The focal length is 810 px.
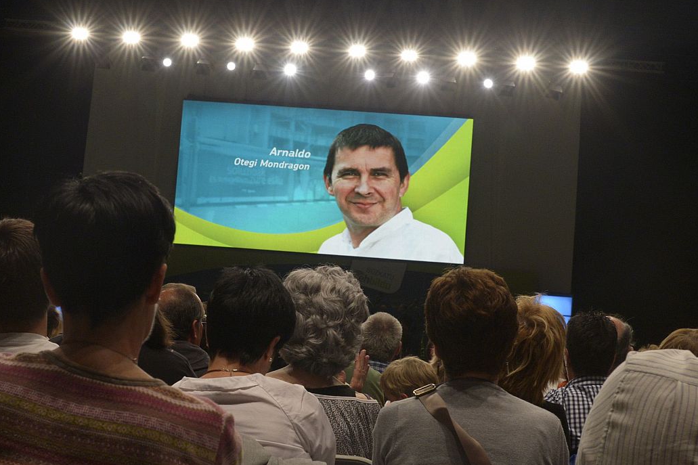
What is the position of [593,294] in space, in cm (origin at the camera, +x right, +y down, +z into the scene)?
(279, 71, 928)

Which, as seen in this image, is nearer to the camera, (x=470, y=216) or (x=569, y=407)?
(x=569, y=407)

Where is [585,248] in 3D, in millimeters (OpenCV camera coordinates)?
(2727, 192, 9406)

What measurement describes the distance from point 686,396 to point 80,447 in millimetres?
920

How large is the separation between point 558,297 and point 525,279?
16.6 inches

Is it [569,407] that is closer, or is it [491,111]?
[569,407]

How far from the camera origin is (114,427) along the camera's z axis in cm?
108

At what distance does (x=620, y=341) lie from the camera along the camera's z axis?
402 cm

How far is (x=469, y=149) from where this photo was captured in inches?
348

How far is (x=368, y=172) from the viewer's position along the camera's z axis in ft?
28.5

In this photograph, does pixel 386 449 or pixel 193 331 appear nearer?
pixel 386 449

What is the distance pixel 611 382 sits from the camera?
138 cm

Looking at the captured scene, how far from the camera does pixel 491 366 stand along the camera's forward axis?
2122mm

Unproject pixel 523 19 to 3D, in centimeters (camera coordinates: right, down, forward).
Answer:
(180, -218, 852)

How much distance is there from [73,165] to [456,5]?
4698mm

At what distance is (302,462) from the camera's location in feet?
4.94

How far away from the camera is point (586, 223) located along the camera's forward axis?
31.0 ft

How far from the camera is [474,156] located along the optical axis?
8.91 meters

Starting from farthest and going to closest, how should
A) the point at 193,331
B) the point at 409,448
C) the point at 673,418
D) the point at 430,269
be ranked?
the point at 430,269
the point at 193,331
the point at 409,448
the point at 673,418

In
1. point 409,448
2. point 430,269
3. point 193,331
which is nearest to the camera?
point 409,448

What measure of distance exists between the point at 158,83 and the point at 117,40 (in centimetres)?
62

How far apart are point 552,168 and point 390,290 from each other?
2.25m

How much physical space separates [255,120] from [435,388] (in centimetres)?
706
